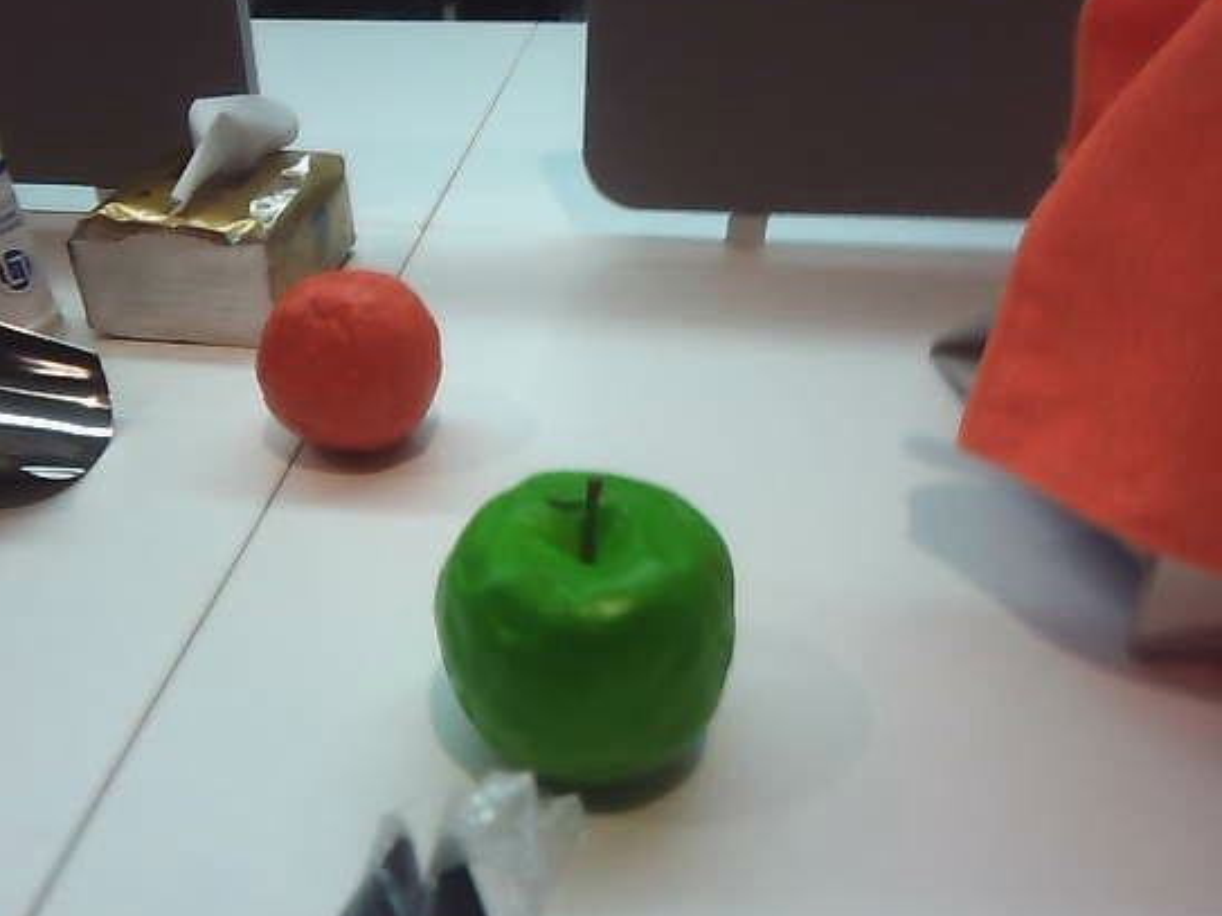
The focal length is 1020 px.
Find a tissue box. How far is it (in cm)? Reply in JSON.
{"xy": [208, 250], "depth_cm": 48.2}
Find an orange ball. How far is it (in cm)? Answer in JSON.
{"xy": [349, 358], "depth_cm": 38.1}
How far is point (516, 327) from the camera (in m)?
0.528
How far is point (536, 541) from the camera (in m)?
0.259
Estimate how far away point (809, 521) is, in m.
0.384
